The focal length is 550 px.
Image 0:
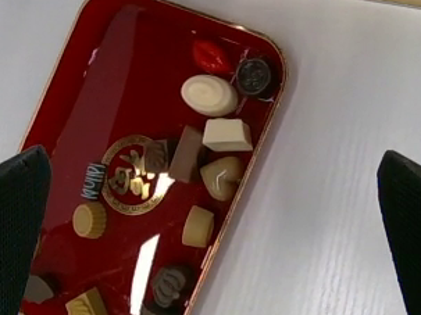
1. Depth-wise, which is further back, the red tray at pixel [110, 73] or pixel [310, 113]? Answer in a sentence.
The red tray at pixel [110, 73] sits farther back.
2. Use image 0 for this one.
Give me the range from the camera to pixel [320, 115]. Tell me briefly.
Around 34.2cm.
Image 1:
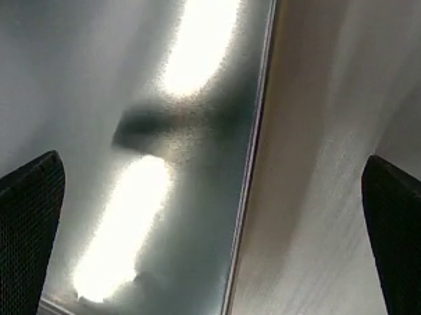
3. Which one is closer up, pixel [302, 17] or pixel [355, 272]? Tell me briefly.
Closer: pixel [302, 17]
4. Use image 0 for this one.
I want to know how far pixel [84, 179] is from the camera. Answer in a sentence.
Pixel [84, 179] sits about 39.9cm away.
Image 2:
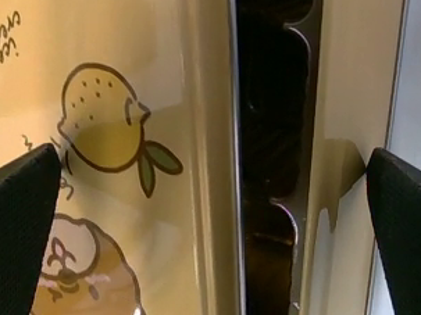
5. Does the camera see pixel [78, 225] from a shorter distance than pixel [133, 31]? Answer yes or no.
no
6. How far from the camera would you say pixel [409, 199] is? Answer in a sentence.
Its depth is about 11.8cm.
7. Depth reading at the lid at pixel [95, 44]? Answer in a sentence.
The camera is 13.0cm from the lid at pixel [95, 44].
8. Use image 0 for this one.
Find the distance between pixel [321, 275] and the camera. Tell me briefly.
33.6cm or so.
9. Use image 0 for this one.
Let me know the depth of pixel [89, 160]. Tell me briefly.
Around 39.9cm.
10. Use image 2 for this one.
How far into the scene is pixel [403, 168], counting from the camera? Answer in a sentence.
It's about 12.6cm away.
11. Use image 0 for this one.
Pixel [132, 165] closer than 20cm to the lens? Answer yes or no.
no
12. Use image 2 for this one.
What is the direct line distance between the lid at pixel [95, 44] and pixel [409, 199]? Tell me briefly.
Looks like 8.0cm.
